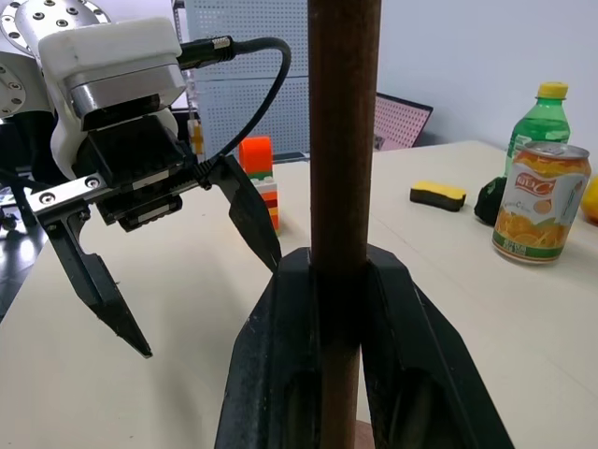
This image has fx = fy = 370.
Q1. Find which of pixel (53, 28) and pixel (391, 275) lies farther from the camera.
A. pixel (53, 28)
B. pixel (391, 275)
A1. A. pixel (53, 28)

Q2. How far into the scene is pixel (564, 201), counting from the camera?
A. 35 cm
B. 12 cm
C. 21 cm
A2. A. 35 cm

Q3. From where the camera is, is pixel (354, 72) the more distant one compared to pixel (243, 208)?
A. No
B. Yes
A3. A. No

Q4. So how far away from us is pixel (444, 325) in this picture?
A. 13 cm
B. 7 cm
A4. B. 7 cm

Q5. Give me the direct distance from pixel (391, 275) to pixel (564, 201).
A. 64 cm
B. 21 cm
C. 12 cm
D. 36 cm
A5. D. 36 cm

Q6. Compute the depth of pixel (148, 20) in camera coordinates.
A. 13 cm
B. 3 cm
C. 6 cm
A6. A. 13 cm

